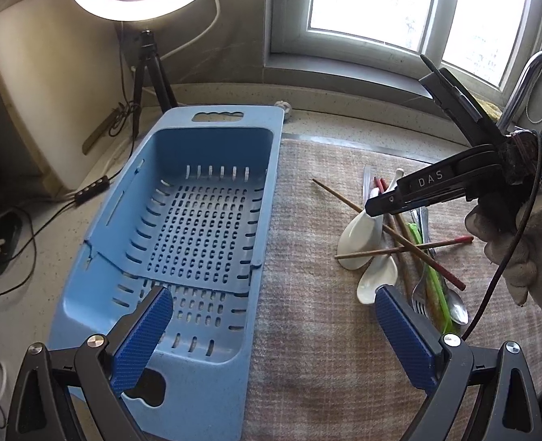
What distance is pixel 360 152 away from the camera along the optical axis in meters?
0.350

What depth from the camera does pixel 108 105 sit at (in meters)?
0.380

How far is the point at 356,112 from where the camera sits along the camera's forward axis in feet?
1.523

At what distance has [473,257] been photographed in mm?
247

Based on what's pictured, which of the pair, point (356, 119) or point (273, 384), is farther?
point (356, 119)

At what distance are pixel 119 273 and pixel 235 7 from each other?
0.458 m

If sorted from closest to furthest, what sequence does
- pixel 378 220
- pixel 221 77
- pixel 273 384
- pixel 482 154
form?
pixel 482 154 < pixel 273 384 < pixel 378 220 < pixel 221 77

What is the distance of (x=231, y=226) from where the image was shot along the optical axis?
0.293m

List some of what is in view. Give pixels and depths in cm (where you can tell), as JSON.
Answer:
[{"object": "faucet", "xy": [520, 93]}, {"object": "fork", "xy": [420, 294], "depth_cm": 22.2}, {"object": "pinkish cloth", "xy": [312, 352], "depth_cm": 19.3}, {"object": "blue slotted basket", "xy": [182, 230], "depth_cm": 29.2}, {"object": "tripod", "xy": [149, 47], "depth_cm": 29.0}]

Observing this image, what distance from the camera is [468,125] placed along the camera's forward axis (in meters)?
0.131

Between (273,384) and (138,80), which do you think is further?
(138,80)

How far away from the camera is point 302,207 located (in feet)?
0.941

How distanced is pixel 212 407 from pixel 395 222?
0.272 m

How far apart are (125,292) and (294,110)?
44.4 cm

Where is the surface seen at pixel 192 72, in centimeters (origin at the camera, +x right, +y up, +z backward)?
(-16.6, 30.7, -43.8)

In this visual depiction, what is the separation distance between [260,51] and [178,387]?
0.508m

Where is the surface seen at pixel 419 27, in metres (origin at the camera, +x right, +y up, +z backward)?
(0.361, 0.467, -0.386)

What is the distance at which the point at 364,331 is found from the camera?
0.671 ft
